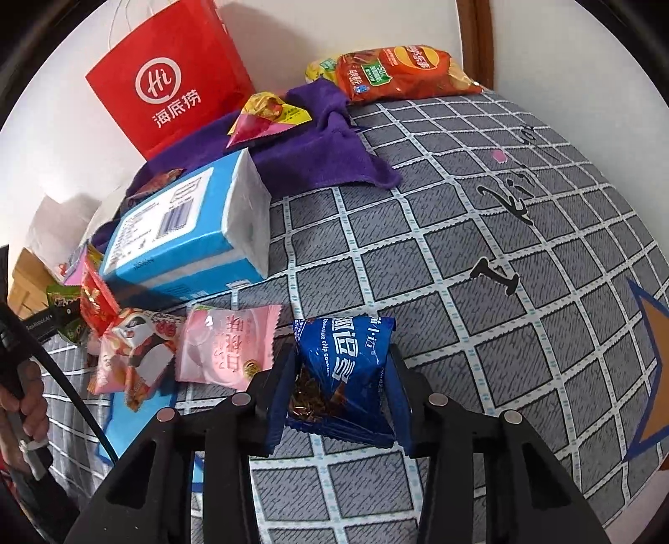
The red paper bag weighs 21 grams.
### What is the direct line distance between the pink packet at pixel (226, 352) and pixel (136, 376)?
2.6 in

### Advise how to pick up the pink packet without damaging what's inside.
Grip it gently, without squeezing hard.

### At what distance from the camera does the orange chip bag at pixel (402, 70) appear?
9.9 in

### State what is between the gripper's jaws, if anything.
A shiny dark blue snack packet is between the gripper's jaws.

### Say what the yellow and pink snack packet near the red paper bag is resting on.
The yellow and pink snack packet is resting on the purple cloth.

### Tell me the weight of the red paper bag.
The red paper bag weighs 21 grams.

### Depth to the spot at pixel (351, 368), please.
4.0 in

